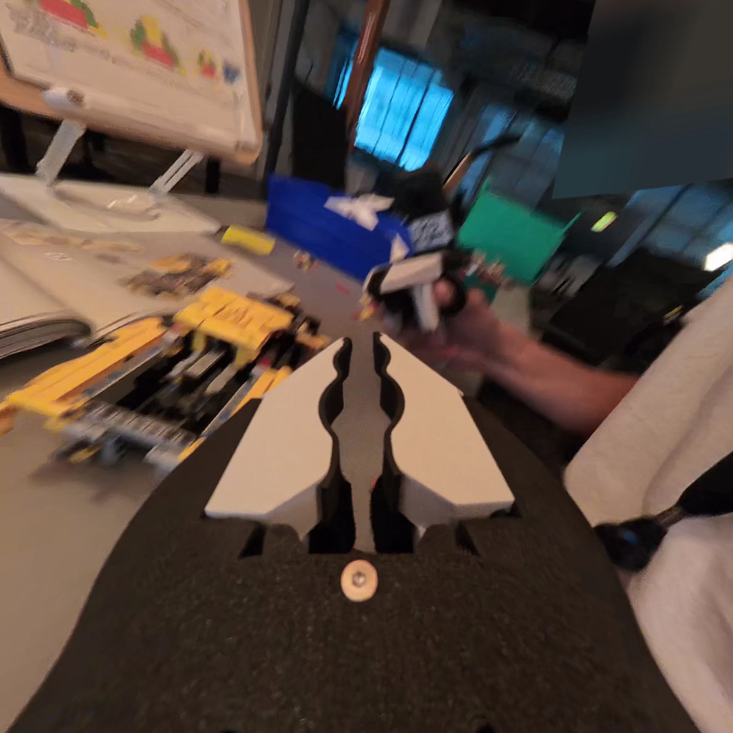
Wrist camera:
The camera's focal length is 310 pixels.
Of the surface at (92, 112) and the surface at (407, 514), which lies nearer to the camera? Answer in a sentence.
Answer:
Comparing the surface at (92, 112) and the surface at (407, 514), the smaller distance from the camera belongs to the surface at (407, 514).
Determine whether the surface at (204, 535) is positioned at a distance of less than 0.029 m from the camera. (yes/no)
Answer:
no
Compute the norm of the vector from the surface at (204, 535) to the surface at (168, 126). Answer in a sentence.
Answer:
The straight-line distance between the surface at (204, 535) and the surface at (168, 126) is 0.477 m.
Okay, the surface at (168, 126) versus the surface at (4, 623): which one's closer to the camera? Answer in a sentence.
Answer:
Checking the surface at (168, 126) against the surface at (4, 623), the one with less depth is the surface at (4, 623).
